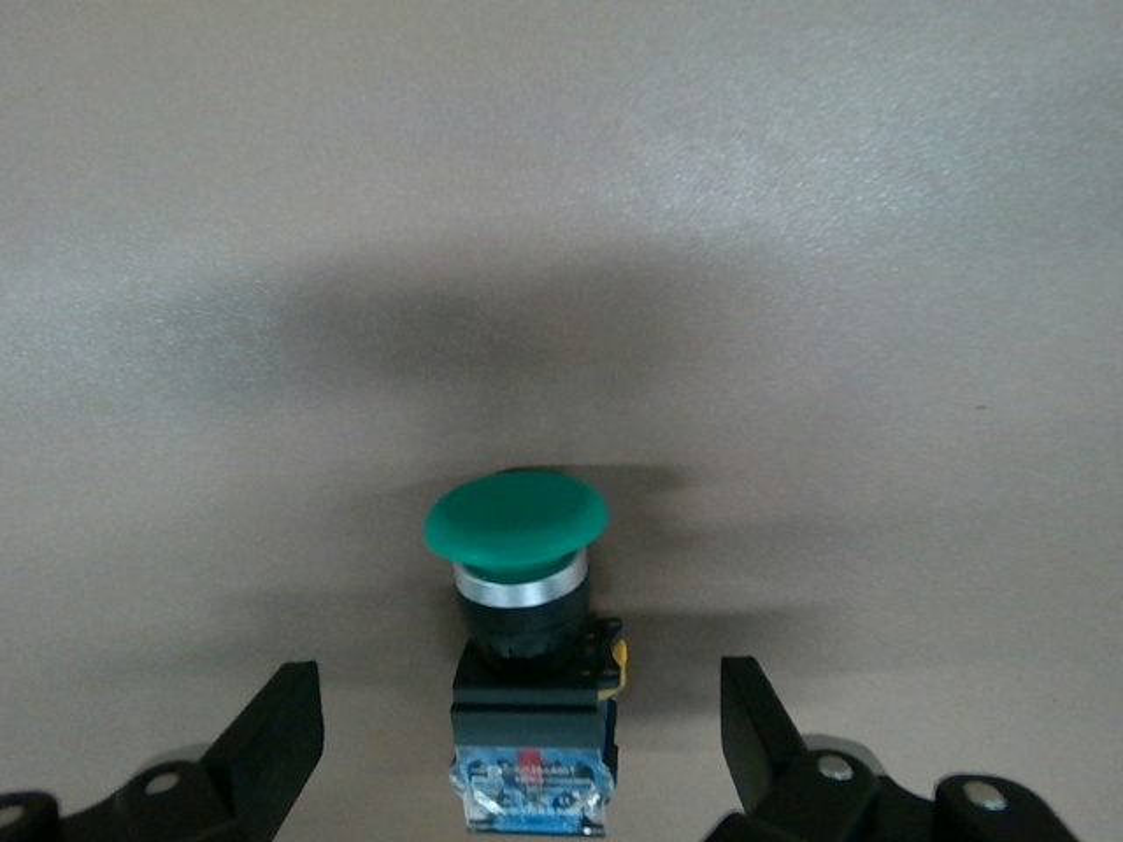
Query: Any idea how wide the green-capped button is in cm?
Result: The real width of the green-capped button is roughly 3.8 cm.
